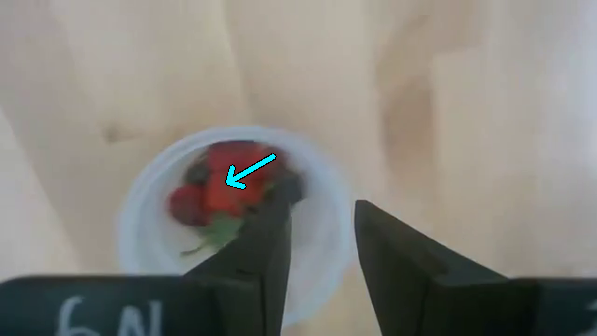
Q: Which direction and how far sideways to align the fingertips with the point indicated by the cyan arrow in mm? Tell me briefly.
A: 54 mm to the left, more or less.
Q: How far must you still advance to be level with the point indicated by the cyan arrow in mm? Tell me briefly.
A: 80 mm along the approach axis.
